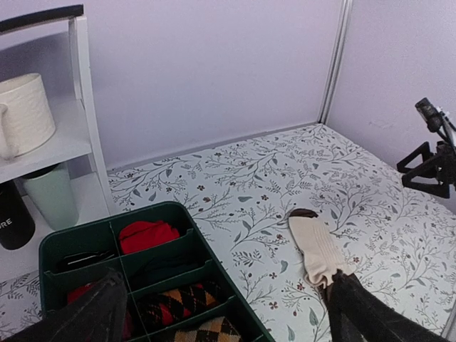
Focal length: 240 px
**What is the projected distance from the fingertips to the socks at x=317, y=246 along the approach direction in inches? Use a full sentence.**
The socks at x=317, y=246 lies ahead of the gripper tips, along the gripper axis, by 9.8 inches.

**how much to nudge the hand left or right for the socks at x=317, y=246
Report lengths in inches. Use a full sentence.**
For the fingers to line up with the socks at x=317, y=246, the hand should shift 6.6 inches right.

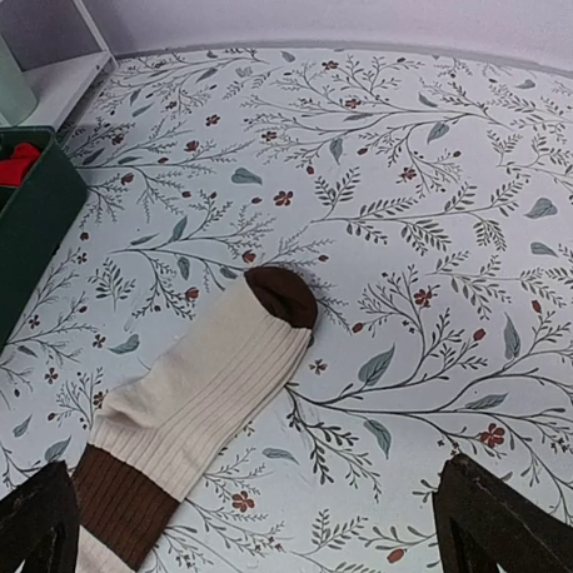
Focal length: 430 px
**What is the projected distance from the fingertips to the socks at x=207, y=392 along the approach direction in inches? Use a full sentence.**
The socks at x=207, y=392 lies ahead of the gripper tips, along the gripper axis, by 6.1 inches.

**how much to nudge the hand left or right for the socks at x=207, y=392
Report lengths in inches. Use a full sentence.**
For the fingers to line up with the socks at x=207, y=392, the hand should shift 1.2 inches left.

